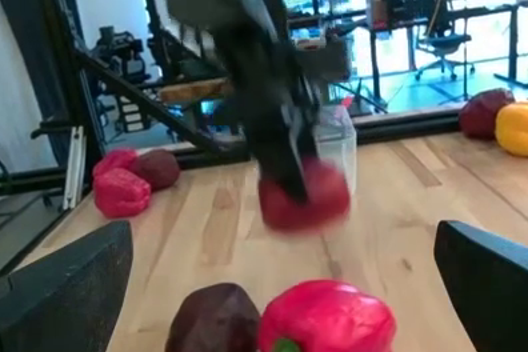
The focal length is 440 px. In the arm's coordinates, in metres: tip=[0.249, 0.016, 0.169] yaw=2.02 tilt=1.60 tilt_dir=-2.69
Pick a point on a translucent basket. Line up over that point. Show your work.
Translucent basket: at (334, 131)
Going straight down, the gripper lands: below the image
Offset right in the image ≈ 0.072 m
Offset up in the image ≈ 0.423 m
Image right, in the arm's axes = (cos(yaw), sin(yaw)) = (cos(2.02), sin(2.02)) = (-0.434, 0.901)
Image up, in the arm's axes = (-sin(yaw), cos(yaw)) = (-0.901, -0.434)
Move = offset right * image right + offset up * image up = 0.072 * (-0.434, 0.901) + 0.423 * (-0.901, -0.434) = (-0.412, -0.119) m
Target = tip + move = (0.249, 0.016) + (-0.412, -0.119) = (-0.163, -0.103) m
Distance to move = sqrt((-0.412)^2 + (-0.119)^2) = 0.429 m
Lined up to begin with (within 0.02 m)? 0.429 >= 0.02, so no
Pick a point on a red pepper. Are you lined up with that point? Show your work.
Red pepper: at (326, 326)
Going straight down, the gripper lands: below the image
Offset right in the image ≈ 0.012 m
Offset up in the image ≈ 0.108 m
Image right, in the arm's axes = (cos(yaw), sin(yaw)) = (cos(2.02), sin(2.02)) = (-0.434, 0.901)
Image up, in the arm's axes = (-sin(yaw), cos(yaw)) = (-0.901, -0.434)
Move = offset right * image right + offset up * image up = 0.012 * (-0.434, 0.901) + 0.108 * (-0.901, -0.434) = (-0.103, -0.036) m
Target = tip + move = (0.249, 0.016) + (-0.103, -0.036) = (0.146, -0.020) m
Distance to move = sqrt((-0.103)^2 + (-0.036)^2) = 0.109 m
Lined up (within 0.02 m)? 0.109 >= 0.02, so no
